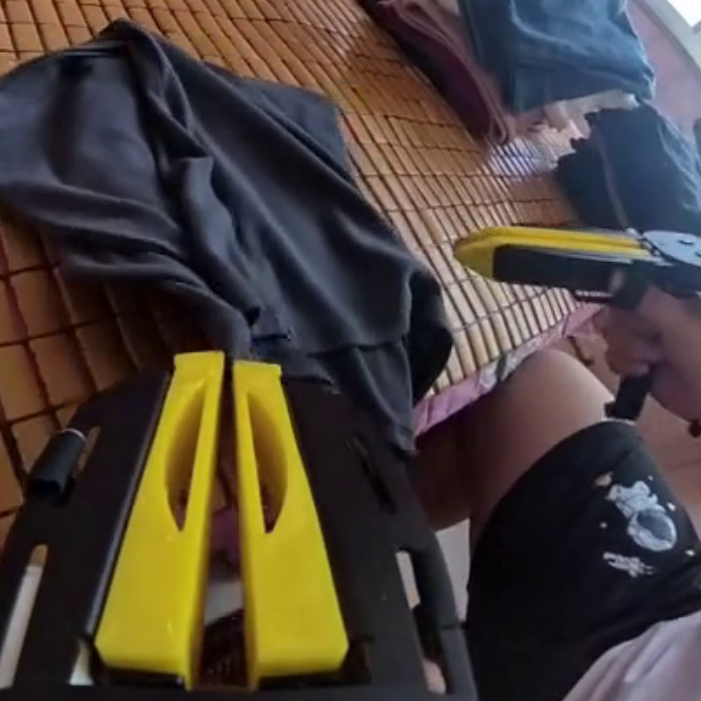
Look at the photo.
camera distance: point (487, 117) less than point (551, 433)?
nope
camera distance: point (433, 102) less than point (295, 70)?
nope
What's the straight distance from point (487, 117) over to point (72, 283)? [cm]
about 63.3 cm
